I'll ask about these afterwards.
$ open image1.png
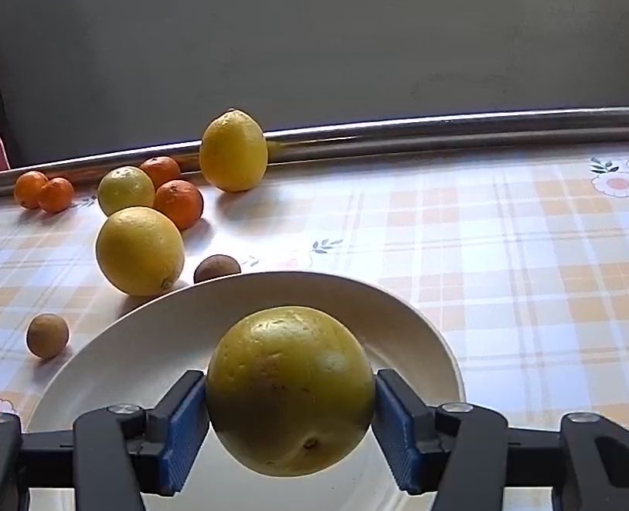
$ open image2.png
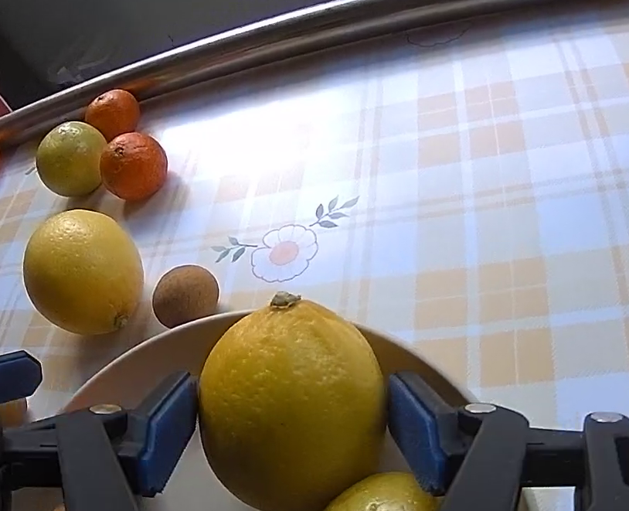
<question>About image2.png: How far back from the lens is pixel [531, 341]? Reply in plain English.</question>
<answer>Approximately 18.5 centimetres.</answer>
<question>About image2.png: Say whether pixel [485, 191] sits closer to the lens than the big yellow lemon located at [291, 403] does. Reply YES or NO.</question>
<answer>NO.</answer>
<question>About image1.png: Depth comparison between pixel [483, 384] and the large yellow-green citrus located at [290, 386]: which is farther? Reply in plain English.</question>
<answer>Pixel [483, 384] is farther.</answer>
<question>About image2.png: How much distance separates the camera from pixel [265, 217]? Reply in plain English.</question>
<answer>I'd say 27.1 centimetres.</answer>
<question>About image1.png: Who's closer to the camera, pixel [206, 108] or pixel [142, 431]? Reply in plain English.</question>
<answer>Pixel [142, 431] is nearer.</answer>
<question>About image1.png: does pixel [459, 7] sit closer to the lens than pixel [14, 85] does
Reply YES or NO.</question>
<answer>YES.</answer>
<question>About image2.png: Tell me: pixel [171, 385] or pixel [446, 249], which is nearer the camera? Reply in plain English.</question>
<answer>Looks like pixel [171, 385].</answer>
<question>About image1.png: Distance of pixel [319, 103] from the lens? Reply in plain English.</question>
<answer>I'd estimate 150.5 centimetres.</answer>
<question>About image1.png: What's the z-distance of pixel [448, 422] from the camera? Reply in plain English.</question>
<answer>Somewhere near 9.9 centimetres.</answer>
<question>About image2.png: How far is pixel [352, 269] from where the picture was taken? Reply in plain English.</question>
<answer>Somewhere near 23.3 centimetres.</answer>
